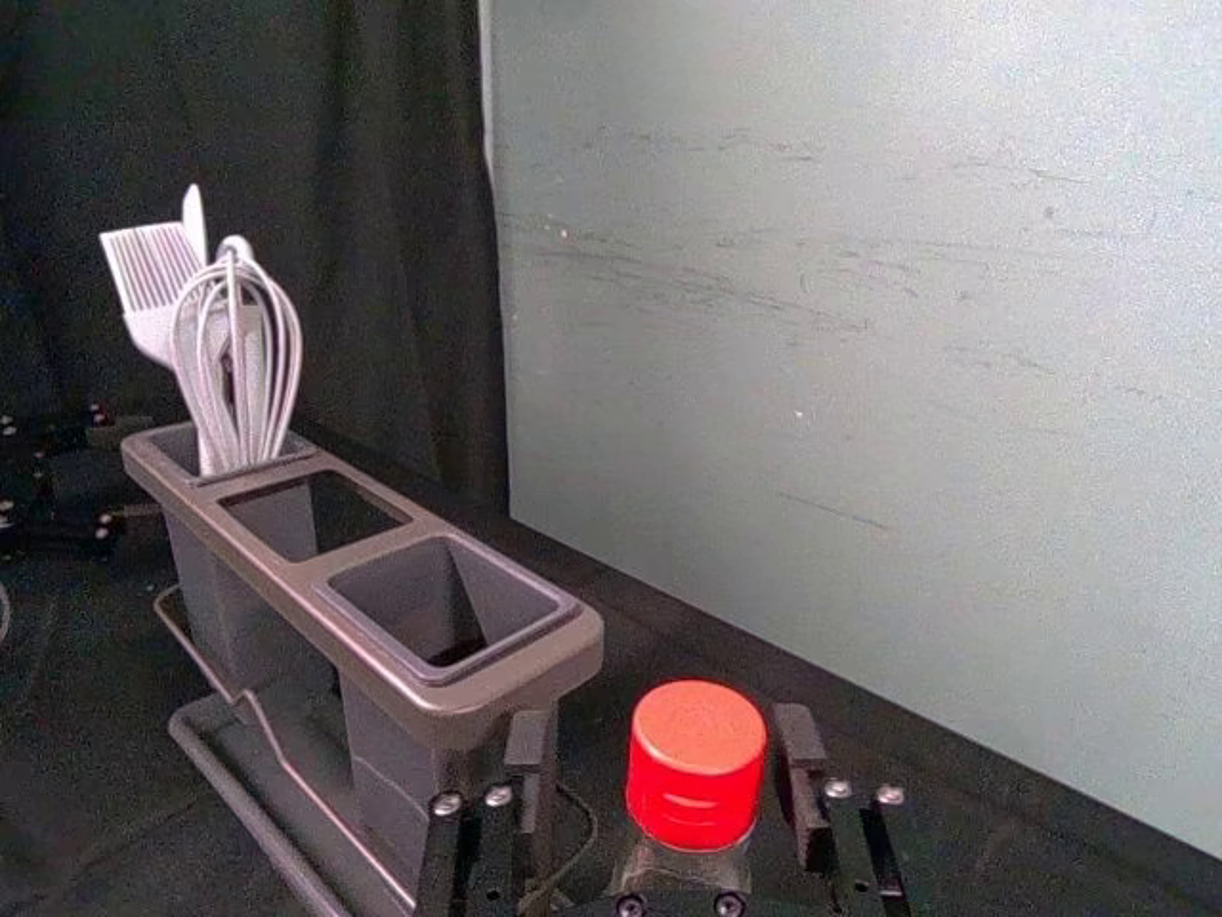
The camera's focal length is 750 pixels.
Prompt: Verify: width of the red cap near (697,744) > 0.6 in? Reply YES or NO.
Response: YES

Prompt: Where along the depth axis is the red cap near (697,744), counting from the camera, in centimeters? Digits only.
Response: 15.7

